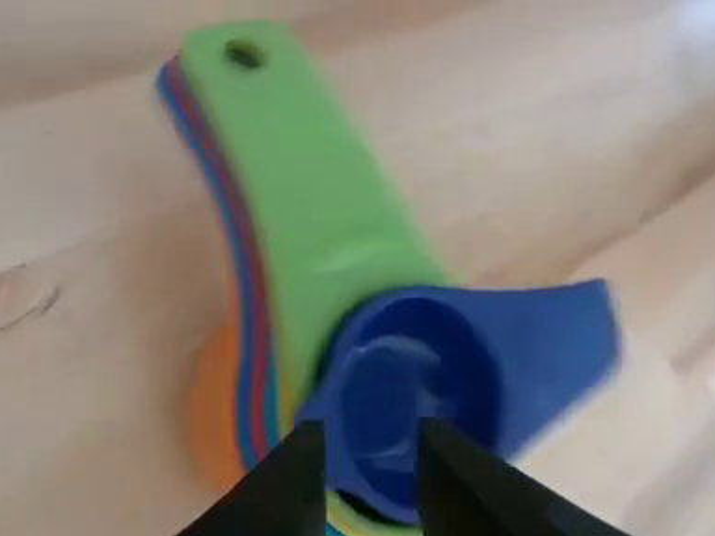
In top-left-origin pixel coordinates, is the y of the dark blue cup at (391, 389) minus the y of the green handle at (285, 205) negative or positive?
positive
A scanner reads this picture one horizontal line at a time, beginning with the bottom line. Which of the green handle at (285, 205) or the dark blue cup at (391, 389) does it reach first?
the dark blue cup
